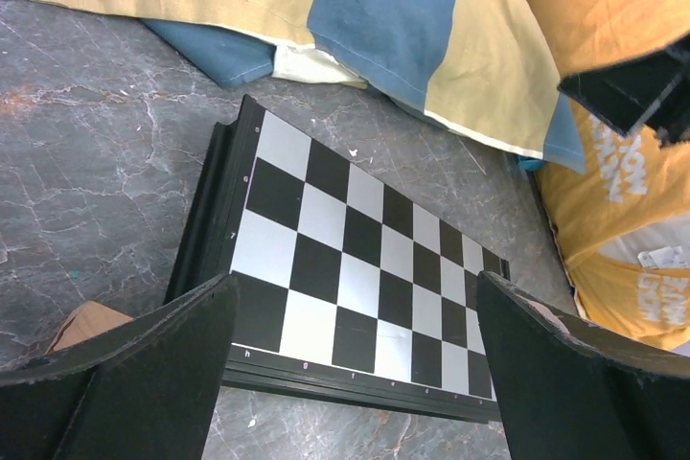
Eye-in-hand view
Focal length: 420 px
(1) Which way to the pillow at x=317, y=65 from the tool tip, left or right? Reply in plain English.
Solution: For the pillow at x=317, y=65, it's left.
(2) How far should the end effector advance along its axis to be level with the black-and-white checkerboard at x=350, y=259? Reply in plain English.
Solution: Around 7.7 cm forward.
(3) I need to know whether the small brown scrap at x=86, y=321 is less than 20 cm from the hand's fingertips.
Solution: Yes.
(4) Would the hand remain short of the pillow at x=317, y=65 following a 35 cm forward move along its axis?
Solution: No.
